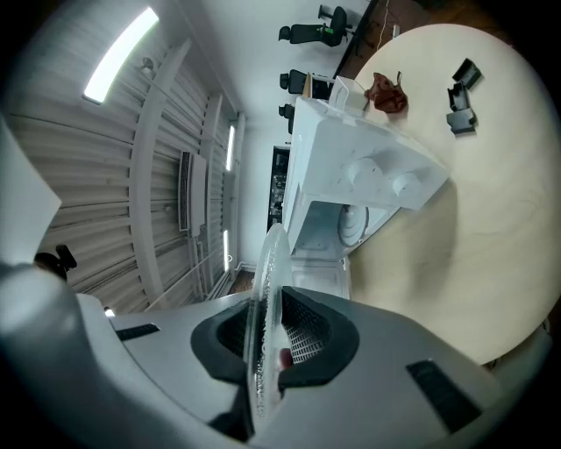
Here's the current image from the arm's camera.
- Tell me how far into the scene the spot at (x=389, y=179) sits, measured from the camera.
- Approx. 0.14 m.
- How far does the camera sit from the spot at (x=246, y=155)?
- Approx. 4.13 m.
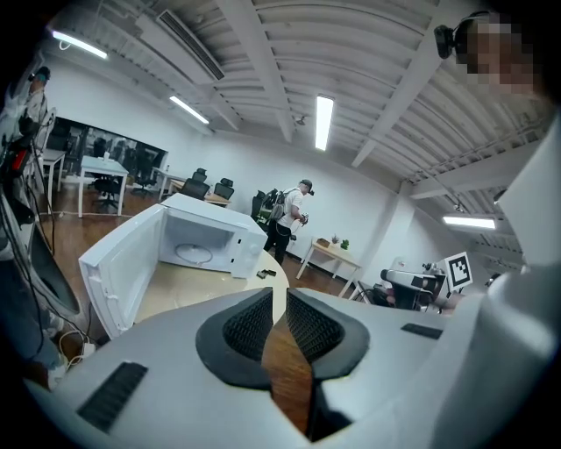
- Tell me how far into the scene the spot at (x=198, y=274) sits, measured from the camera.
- Approx. 0.51 m.
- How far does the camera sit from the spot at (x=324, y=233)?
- Approx. 3.15 m.
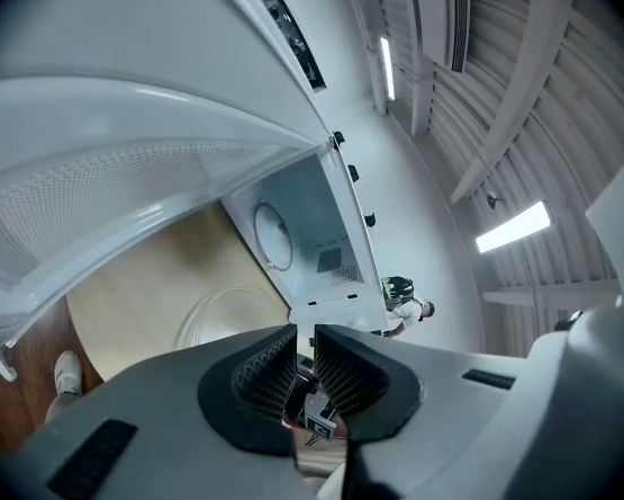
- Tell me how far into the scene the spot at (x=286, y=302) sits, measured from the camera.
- Approx. 0.47 m.
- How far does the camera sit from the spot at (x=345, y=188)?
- Approx. 0.26 m.
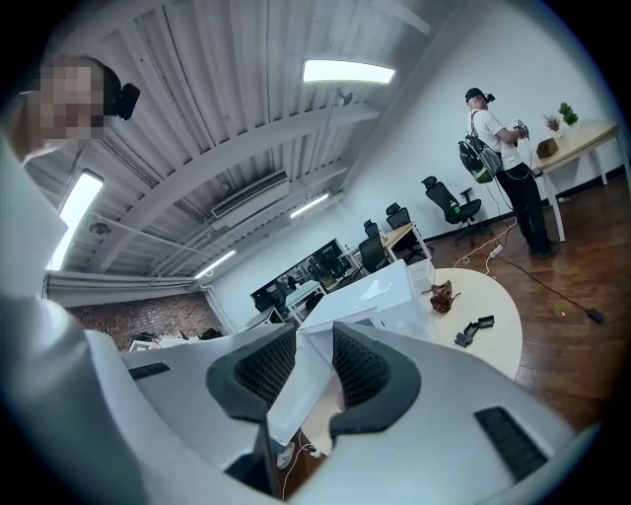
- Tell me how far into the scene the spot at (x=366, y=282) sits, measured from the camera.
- Approx. 0.61 m.
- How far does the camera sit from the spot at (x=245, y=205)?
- Approx. 2.51 m.
